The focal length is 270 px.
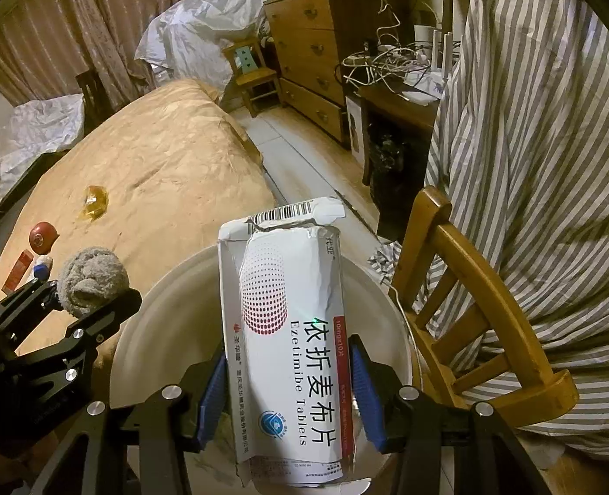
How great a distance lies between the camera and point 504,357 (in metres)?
0.190

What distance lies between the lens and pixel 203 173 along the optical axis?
388 mm

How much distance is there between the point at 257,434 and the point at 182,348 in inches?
8.44

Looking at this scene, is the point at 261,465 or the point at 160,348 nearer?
the point at 261,465

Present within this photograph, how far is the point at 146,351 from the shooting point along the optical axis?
0.216m

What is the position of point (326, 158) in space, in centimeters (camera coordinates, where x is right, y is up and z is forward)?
(11.4, 45.5, 130.9)

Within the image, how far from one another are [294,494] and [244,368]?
5.8cm

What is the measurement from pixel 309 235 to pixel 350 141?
1.269 meters

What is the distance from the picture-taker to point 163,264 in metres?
0.295

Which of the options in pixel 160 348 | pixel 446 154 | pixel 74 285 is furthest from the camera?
pixel 446 154

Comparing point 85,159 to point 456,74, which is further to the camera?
point 85,159

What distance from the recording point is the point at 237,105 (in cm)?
183.6

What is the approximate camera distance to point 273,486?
0.074 metres

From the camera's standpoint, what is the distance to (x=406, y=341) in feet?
0.565

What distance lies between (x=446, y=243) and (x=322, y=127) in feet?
4.706

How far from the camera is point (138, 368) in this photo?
20.3 centimetres

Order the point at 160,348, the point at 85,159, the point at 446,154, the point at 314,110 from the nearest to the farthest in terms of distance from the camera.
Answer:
the point at 160,348
the point at 446,154
the point at 85,159
the point at 314,110

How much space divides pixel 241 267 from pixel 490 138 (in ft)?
1.697

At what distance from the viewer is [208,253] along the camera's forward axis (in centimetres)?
24.4

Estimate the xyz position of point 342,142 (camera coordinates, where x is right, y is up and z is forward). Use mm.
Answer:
(197, 534, 1271)

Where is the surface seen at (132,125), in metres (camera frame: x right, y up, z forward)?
(-0.625, 0.471, 0.767)

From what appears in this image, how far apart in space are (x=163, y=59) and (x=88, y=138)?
3.527ft
